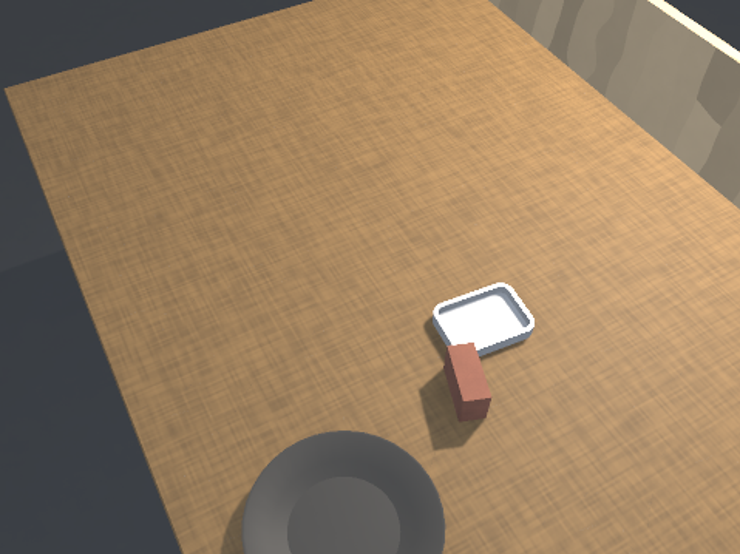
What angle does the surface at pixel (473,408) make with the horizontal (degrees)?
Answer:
89
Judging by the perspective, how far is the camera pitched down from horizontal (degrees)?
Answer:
51
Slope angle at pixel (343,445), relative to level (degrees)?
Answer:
30
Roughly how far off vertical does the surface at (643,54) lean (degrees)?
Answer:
0
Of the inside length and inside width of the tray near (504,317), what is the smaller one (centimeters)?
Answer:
6.5
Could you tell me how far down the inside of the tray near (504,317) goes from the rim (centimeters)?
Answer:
1.1
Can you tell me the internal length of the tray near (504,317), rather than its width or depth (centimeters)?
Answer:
9.5
